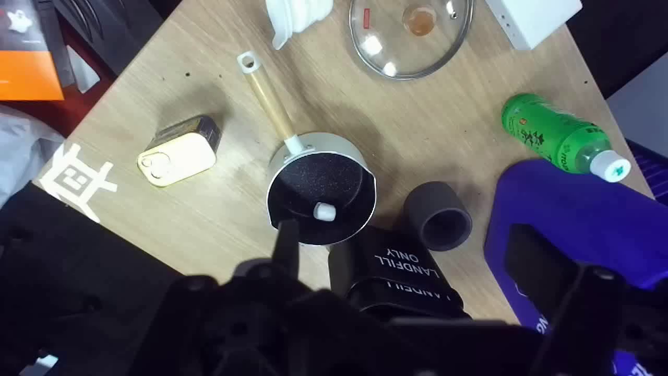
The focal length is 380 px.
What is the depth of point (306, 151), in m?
0.535
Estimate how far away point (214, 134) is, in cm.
54.6
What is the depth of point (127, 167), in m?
0.595
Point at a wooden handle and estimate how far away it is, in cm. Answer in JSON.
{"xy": [270, 102], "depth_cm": 48.5}
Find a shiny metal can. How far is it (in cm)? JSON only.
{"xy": [180, 154], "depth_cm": 50.2}
